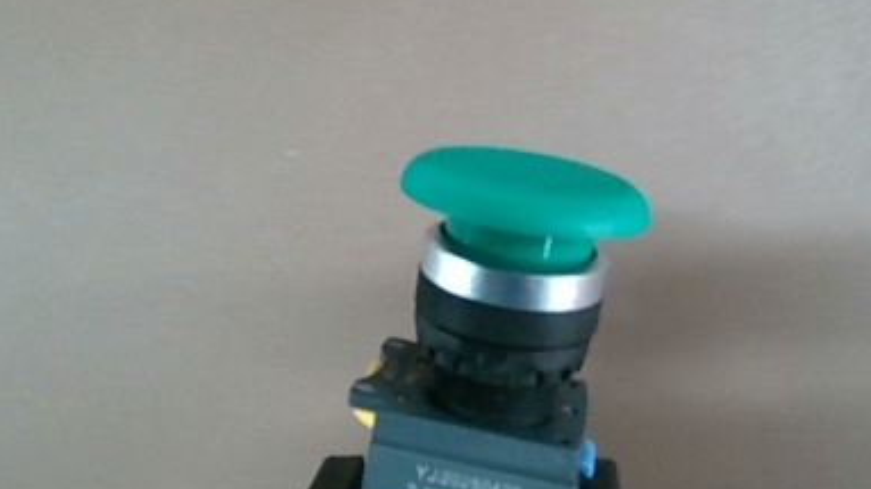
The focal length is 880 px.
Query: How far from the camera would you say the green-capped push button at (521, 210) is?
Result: The depth is 5.2 inches.
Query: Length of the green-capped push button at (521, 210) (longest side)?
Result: It's 1.5 inches long.
